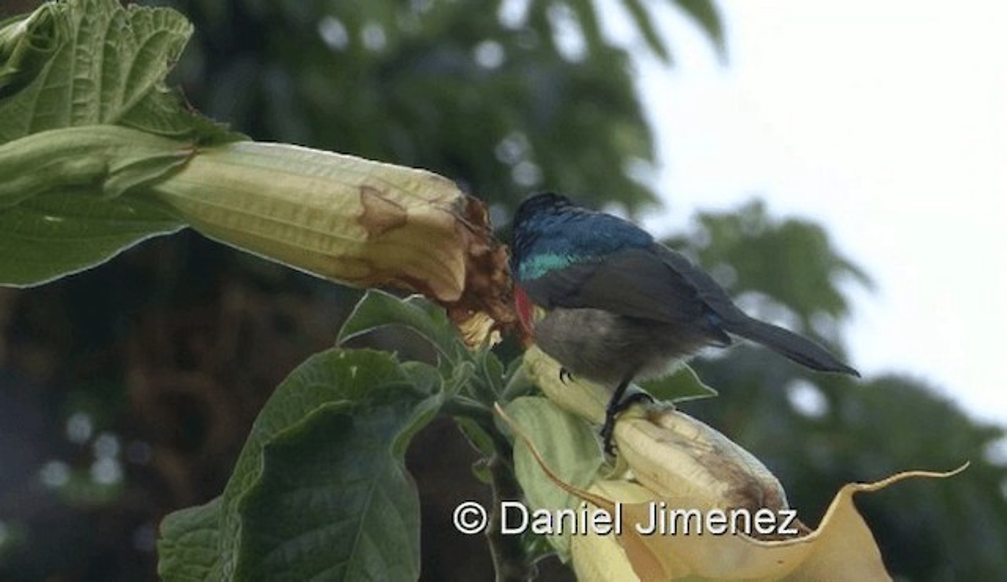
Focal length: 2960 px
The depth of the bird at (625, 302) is 75.3 centimeters.
